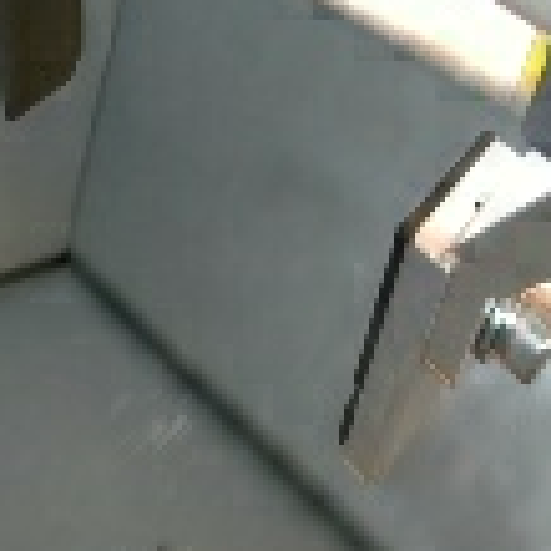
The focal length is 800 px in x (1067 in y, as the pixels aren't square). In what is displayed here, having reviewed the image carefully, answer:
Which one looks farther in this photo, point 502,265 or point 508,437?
point 508,437

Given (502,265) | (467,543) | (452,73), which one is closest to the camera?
(502,265)

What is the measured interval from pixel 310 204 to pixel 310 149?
3.0 cm

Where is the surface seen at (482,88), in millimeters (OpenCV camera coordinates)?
(117, -79, 495)

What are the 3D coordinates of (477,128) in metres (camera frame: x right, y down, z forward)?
(0.112, -0.061, 0.484)

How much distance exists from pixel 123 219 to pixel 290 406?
154mm

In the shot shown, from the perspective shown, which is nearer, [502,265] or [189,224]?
[502,265]

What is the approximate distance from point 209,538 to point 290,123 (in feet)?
0.702

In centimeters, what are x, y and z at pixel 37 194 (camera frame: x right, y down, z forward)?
(-15.5, -4.0, 50.7)

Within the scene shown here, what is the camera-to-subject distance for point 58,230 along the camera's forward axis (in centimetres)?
51.6

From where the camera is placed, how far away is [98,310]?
499 mm

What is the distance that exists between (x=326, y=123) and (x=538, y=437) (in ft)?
0.620

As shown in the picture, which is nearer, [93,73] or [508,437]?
[508,437]

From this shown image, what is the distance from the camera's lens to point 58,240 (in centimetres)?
51.5

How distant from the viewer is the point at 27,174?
0.504m

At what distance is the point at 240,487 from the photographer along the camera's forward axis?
423 millimetres

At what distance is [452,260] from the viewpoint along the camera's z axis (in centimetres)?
11.0

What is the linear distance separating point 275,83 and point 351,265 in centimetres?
11.5

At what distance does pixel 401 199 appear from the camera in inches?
18.80

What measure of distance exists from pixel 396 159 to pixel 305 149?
5.5 cm

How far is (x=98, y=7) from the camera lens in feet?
1.867

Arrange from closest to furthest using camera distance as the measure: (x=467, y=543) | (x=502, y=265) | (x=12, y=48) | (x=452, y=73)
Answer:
(x=502, y=265) < (x=12, y=48) < (x=467, y=543) < (x=452, y=73)

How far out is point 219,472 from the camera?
0.425 meters
